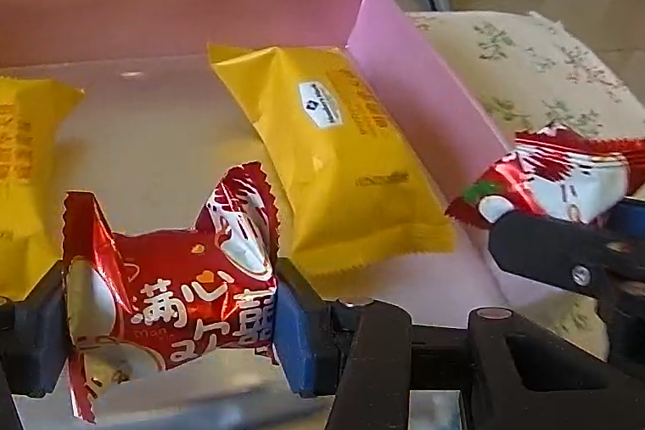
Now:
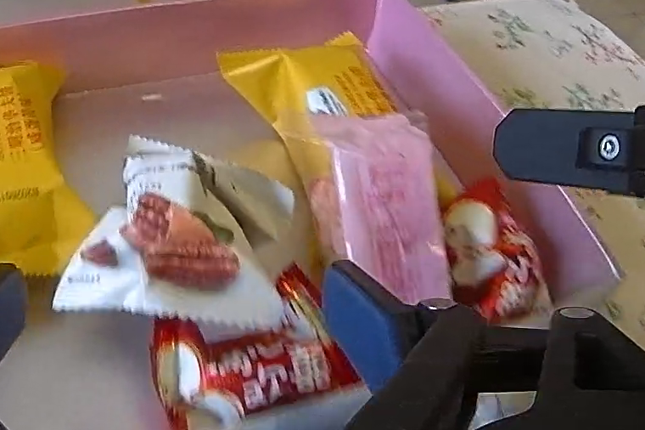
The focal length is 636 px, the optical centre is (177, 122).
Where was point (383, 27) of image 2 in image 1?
[367, 27]
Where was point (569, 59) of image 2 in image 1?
[551, 76]
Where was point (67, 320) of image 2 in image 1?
hidden
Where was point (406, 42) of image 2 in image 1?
[390, 45]
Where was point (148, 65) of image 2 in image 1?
[135, 37]
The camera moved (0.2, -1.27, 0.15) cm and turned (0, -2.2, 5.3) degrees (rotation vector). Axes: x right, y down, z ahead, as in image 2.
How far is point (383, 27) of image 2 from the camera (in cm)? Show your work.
Match in image 1: (367, 27)
Lens distortion: too large to triangulate
Depth by eye ~ 32.0 cm
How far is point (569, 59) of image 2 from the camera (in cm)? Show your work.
Match in image 1: (551, 76)
Lens distortion: too large to triangulate
Depth by eye ~ 34.9 cm
